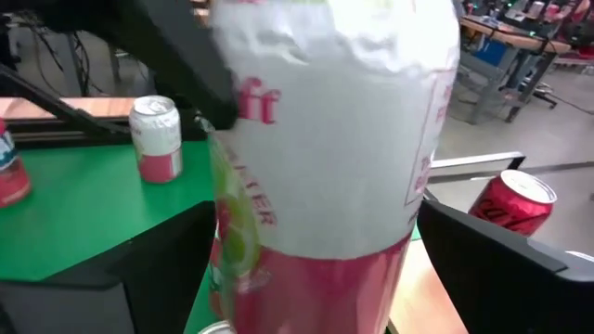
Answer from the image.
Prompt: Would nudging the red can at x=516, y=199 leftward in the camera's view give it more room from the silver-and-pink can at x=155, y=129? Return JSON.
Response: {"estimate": "no"}

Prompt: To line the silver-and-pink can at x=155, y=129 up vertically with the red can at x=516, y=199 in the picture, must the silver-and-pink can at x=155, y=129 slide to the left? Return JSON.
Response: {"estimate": "no"}

